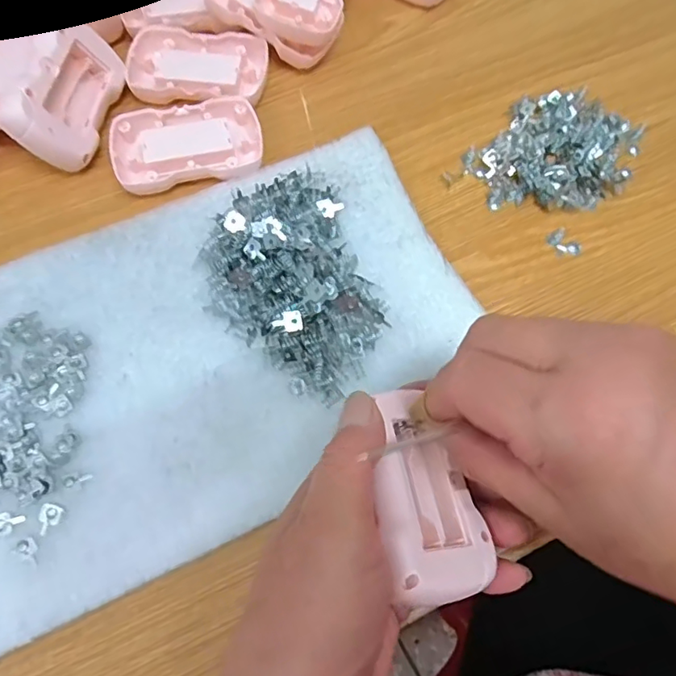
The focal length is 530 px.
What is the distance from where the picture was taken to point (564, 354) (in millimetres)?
177

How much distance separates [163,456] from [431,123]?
0.267 meters

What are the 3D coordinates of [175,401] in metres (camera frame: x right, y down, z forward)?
(-0.083, 0.032, 0.273)

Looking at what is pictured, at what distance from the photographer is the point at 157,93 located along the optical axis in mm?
343

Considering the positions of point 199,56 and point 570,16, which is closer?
point 199,56

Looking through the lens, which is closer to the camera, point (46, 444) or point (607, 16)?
point (46, 444)

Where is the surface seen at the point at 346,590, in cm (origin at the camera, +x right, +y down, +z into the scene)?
(0.3, 8.0, 16.9)

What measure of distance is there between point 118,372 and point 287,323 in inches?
3.66

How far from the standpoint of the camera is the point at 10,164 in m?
0.335

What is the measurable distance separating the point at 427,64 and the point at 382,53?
3.3 centimetres

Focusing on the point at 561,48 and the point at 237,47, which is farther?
the point at 561,48

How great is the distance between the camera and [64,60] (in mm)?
320

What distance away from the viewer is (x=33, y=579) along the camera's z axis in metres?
0.241

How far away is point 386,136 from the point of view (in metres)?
0.349

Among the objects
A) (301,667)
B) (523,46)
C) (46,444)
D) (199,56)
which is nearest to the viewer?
(301,667)

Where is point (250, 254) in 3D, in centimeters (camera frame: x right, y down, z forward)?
(-4.7, -4.5, 28.5)

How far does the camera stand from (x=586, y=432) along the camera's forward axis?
15.9 centimetres

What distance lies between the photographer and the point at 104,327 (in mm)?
287

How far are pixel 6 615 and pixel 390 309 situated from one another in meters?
0.229

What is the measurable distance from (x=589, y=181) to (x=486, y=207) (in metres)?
0.069

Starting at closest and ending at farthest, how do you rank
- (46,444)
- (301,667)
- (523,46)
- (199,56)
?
(301,667)
(46,444)
(199,56)
(523,46)

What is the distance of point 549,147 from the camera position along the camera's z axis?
0.342 metres

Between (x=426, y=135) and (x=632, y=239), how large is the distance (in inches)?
5.70
